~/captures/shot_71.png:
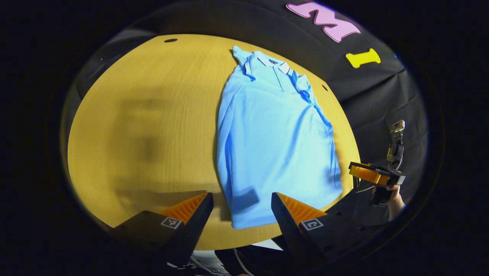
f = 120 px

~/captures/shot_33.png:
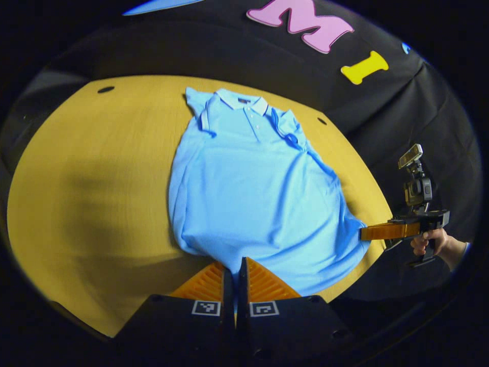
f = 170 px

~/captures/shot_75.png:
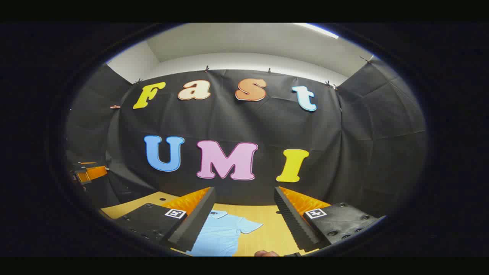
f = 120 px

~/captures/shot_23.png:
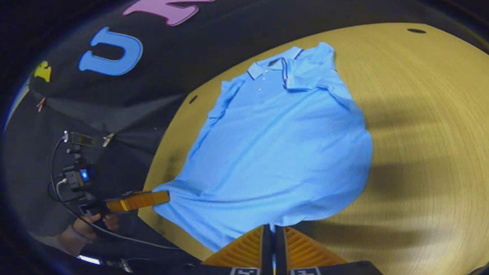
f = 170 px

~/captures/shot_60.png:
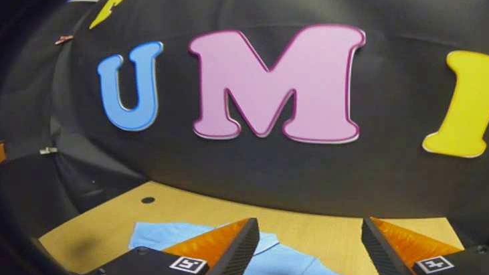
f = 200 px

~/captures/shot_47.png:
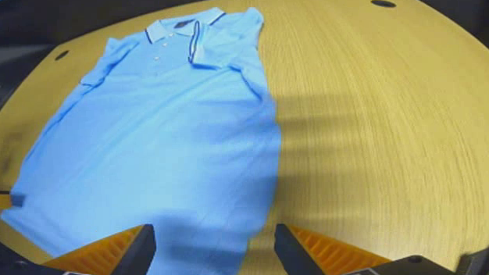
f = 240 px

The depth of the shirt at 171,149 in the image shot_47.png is 267 millimetres.
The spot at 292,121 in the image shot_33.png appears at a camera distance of 452 millimetres.
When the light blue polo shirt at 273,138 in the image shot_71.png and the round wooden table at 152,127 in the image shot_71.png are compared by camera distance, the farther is the light blue polo shirt.
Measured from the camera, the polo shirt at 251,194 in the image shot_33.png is 245 millimetres away.
